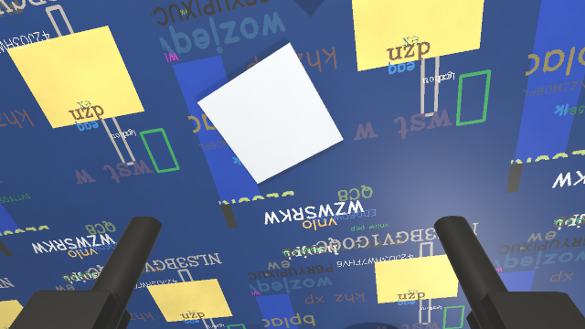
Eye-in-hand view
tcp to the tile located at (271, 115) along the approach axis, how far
4.3 inches
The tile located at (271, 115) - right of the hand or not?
no
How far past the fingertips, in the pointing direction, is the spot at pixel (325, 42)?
4.8 inches
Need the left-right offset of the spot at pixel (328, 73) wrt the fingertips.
right 0.8 inches
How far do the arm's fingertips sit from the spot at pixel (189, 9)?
6.0 inches
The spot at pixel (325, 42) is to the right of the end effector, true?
yes
